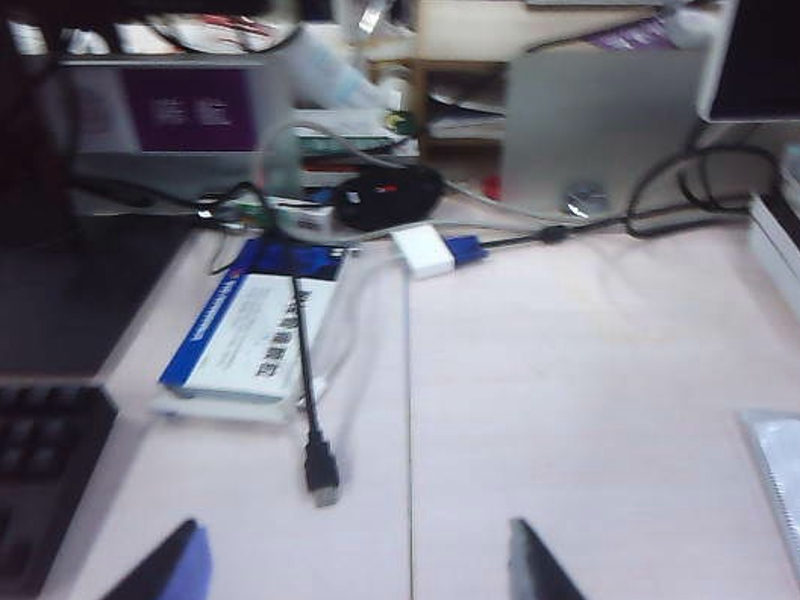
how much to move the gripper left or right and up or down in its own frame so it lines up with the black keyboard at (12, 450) 23.6 cm to the left / 21.5 cm down.
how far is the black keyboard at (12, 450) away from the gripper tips About 39.9 cm.
